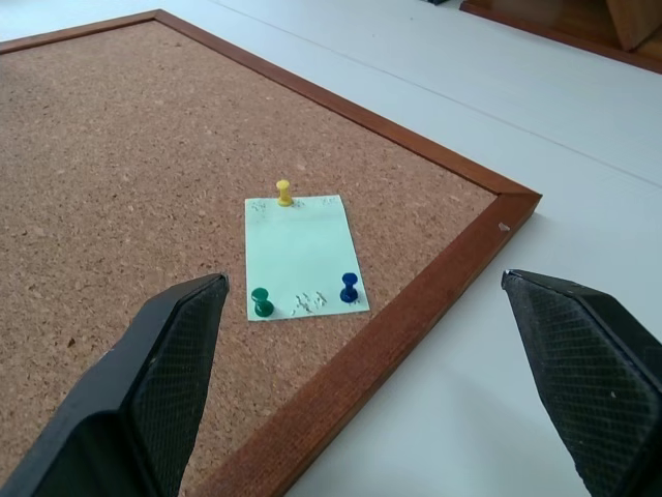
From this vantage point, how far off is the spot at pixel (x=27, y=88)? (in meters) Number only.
0.283
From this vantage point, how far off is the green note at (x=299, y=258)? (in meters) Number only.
0.188
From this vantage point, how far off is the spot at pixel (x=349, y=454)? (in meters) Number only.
0.139
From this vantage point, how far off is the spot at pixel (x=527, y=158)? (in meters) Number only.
0.275
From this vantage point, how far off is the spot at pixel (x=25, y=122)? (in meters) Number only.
0.254
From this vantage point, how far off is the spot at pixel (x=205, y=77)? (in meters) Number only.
0.310
